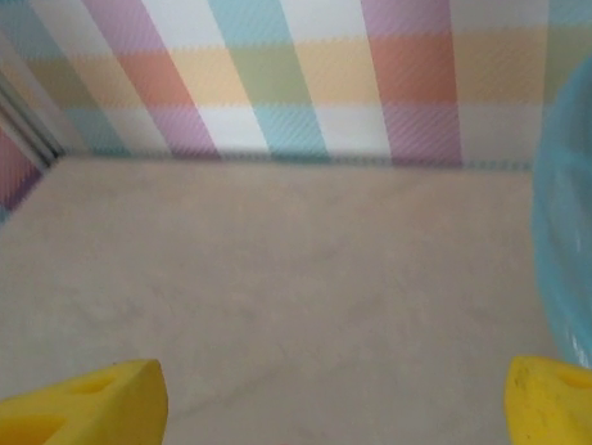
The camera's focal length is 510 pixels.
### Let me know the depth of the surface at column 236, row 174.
The depth is 69.4 cm.

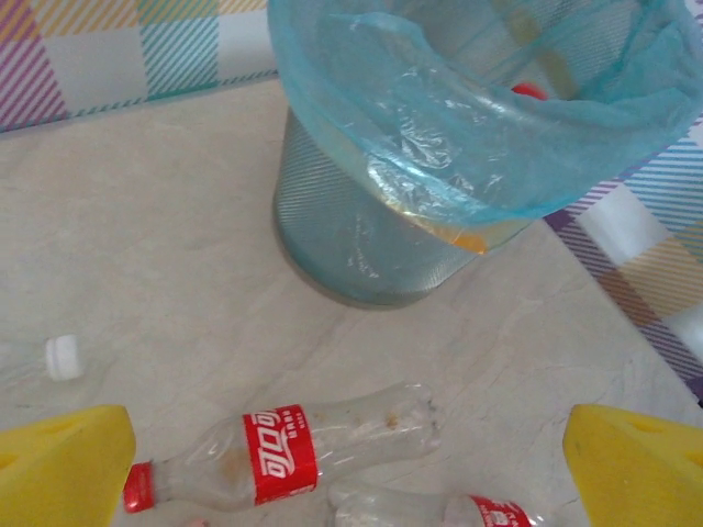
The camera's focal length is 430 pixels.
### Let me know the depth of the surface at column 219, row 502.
The depth is 29.6 cm.

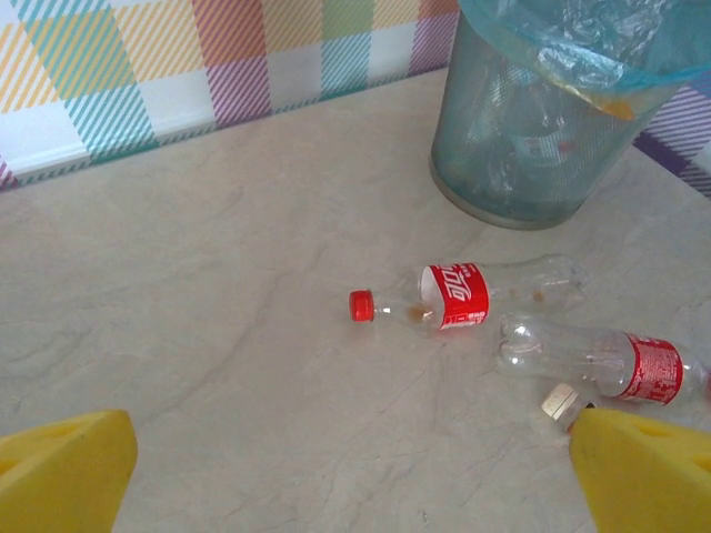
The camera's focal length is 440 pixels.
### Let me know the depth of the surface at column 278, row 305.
The depth is 45.6 cm.

